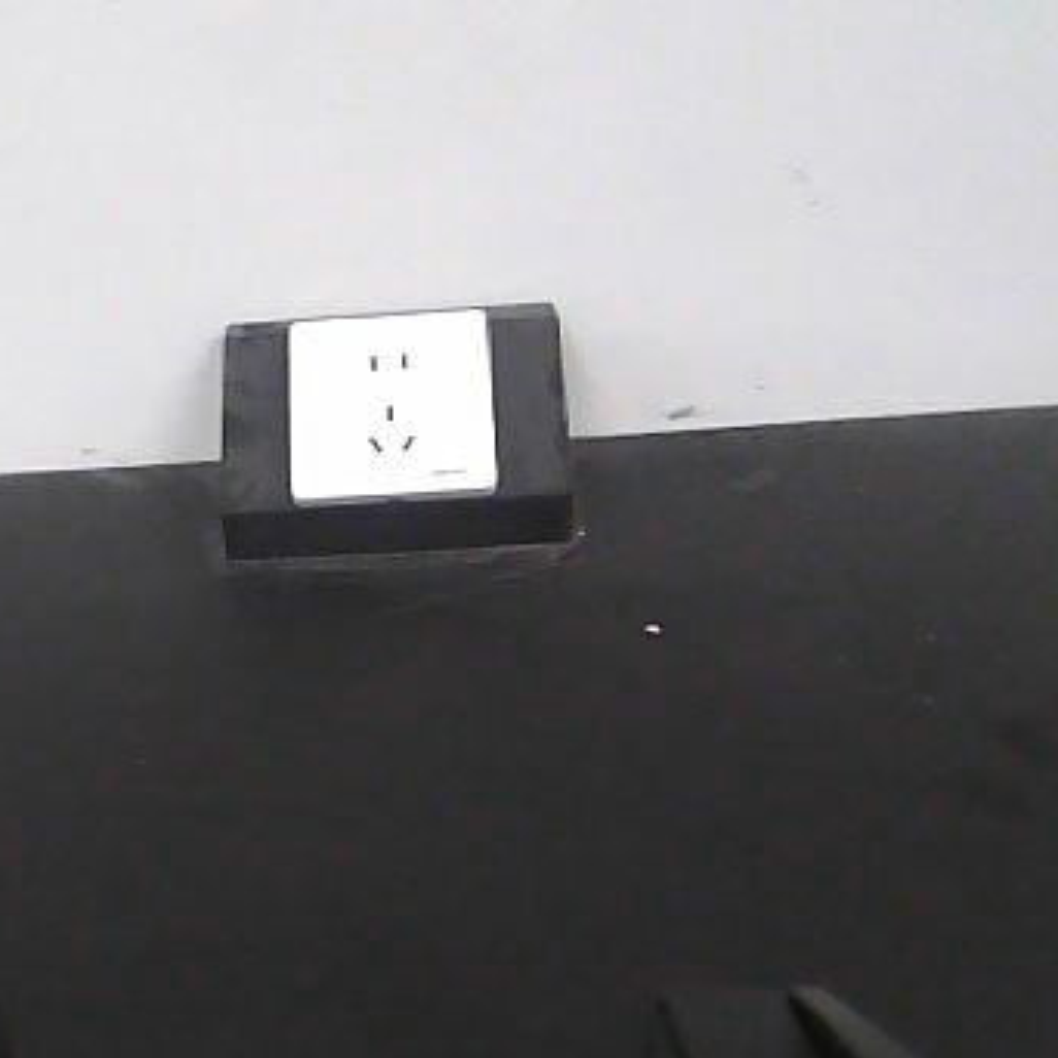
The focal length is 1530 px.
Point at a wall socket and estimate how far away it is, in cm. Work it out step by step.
Pixel: (391, 388)
Edge pixels: (288, 412), (492, 401)
Apparent size = √((492 − 288)² + (412 − 401)²) = 204 px
Actual size ≈ 8.7 cm
Distance = focal length × actual size ÷ apparent size = 1530 × 8.7 ÷ 204 = 65.2 cm
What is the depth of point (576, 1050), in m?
0.438
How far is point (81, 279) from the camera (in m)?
0.677
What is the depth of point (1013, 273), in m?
0.663
